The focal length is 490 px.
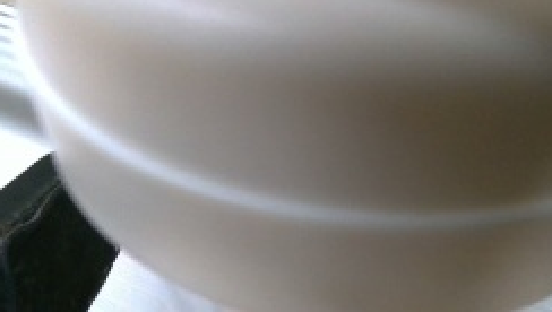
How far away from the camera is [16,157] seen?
0.182 metres

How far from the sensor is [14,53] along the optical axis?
8.92 inches

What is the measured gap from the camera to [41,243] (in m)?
0.072

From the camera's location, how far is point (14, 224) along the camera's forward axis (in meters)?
0.067

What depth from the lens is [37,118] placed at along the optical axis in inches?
7.72

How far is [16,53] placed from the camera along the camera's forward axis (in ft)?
0.743

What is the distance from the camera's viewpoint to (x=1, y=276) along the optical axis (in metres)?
0.065

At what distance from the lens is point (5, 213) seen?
7.0 centimetres

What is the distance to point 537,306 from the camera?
0.461ft
